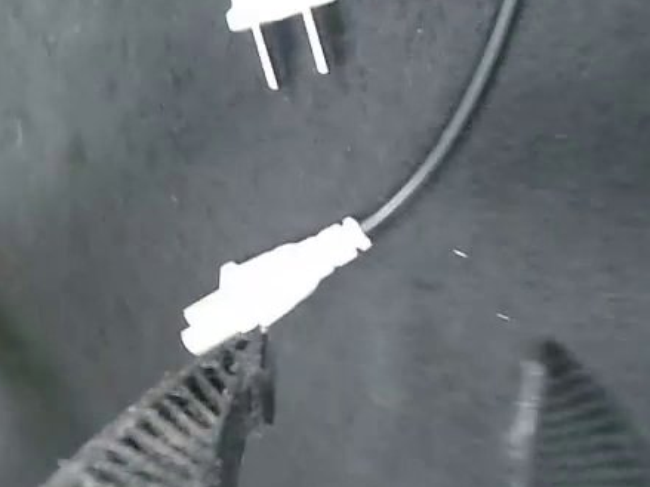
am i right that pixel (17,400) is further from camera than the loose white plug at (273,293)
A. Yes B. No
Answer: A
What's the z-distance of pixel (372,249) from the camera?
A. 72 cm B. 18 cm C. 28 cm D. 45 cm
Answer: B
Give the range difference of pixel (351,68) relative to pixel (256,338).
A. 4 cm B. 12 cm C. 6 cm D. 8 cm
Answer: A
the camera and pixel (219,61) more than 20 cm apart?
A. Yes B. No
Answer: B
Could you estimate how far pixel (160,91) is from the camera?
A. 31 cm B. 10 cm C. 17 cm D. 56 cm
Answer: C
